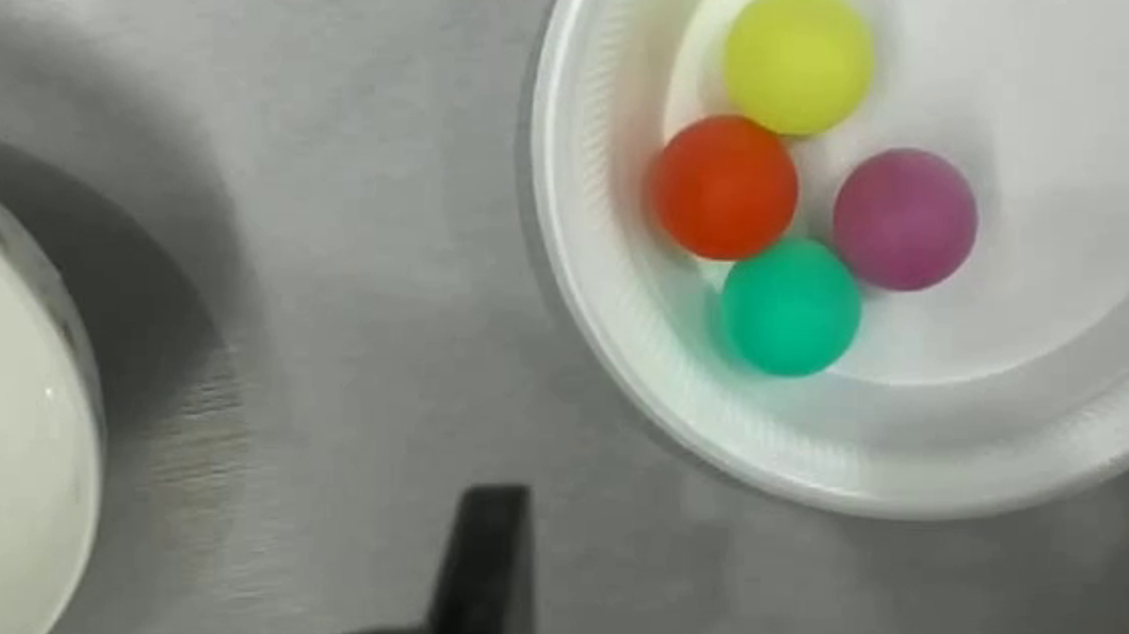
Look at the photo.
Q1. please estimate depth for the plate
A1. It's roughly 41.2 centimetres from the lens.

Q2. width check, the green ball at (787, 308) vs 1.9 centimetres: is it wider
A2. Yes.

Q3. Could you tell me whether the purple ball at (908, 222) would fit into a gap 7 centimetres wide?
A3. Yes.

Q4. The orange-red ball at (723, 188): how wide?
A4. Looks like 3.9 centimetres.

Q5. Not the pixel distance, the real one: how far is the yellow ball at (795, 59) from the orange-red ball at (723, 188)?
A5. About 3.8 centimetres.

